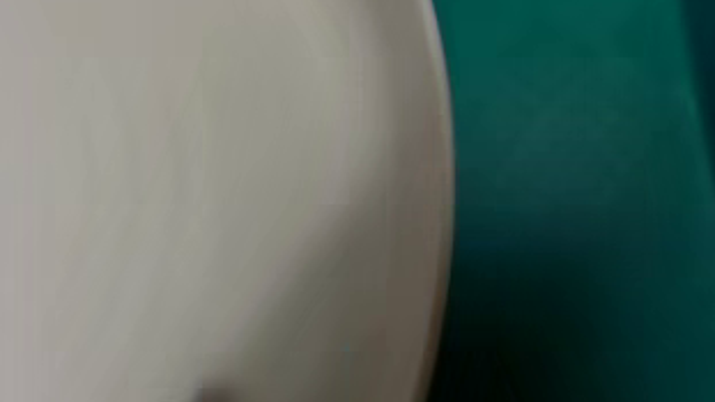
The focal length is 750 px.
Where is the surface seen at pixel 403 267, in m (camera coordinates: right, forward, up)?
(0.006, 0.100, -0.009)

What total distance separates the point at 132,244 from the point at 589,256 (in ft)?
0.217

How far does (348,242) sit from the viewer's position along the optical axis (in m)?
0.104

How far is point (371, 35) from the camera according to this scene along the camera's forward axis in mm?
104

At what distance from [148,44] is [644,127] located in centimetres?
7.6

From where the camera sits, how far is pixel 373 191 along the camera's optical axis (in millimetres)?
104

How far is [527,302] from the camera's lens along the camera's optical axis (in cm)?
10.5

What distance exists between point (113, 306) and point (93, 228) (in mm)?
13

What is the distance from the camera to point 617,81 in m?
0.108

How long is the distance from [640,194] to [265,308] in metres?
0.055

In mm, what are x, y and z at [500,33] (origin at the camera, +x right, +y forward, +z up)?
(21, 112, 25)

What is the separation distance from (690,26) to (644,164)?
21mm

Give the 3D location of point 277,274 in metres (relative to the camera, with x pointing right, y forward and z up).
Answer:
(-0.011, 0.105, -0.010)

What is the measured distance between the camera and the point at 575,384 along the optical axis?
0.337 feet

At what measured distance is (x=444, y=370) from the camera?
0.106m

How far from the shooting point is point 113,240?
0.366 feet

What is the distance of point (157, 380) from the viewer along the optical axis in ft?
0.349
